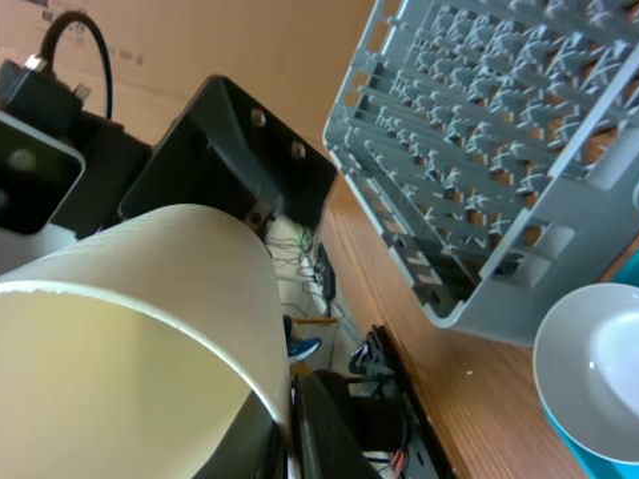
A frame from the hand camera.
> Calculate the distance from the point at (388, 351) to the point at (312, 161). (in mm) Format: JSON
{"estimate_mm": 481}
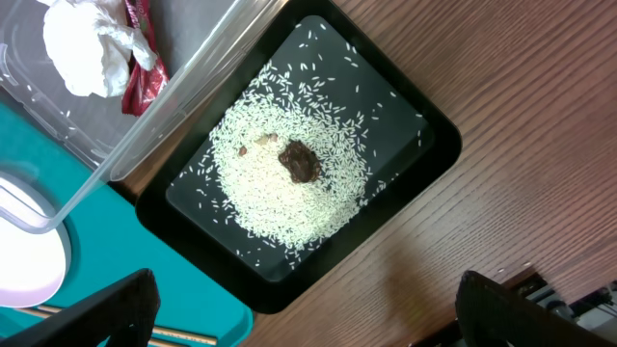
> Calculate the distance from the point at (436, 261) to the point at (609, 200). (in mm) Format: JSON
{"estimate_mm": 174}
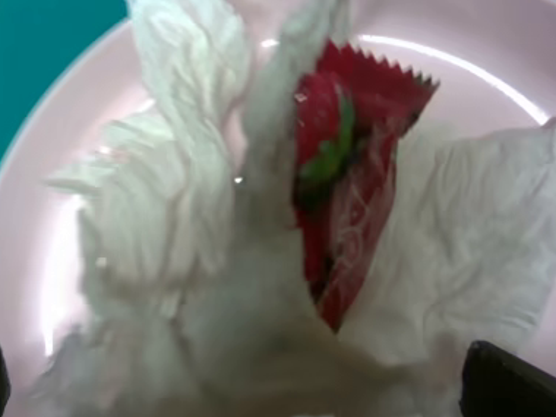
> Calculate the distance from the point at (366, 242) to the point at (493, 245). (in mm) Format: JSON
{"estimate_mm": 29}
